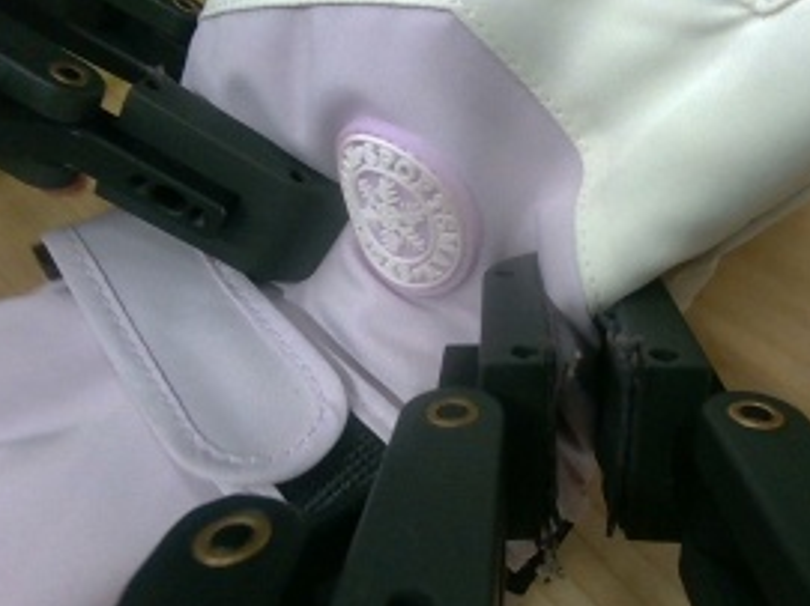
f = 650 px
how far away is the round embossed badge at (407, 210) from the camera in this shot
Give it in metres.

0.096 metres

